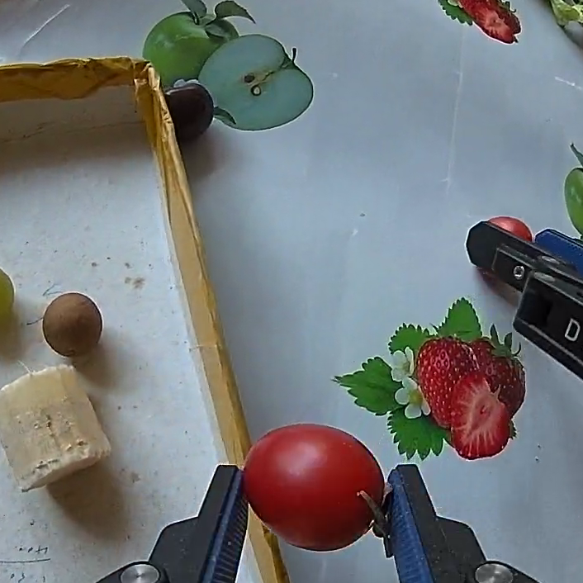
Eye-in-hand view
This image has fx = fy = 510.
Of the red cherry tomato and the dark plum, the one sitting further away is the dark plum.
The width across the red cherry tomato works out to 33 millimeters.
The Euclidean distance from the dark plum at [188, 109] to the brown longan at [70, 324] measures 108 millimeters.
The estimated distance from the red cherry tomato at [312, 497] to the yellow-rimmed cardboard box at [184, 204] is 105 millimeters.
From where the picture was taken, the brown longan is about 156 millimeters away.
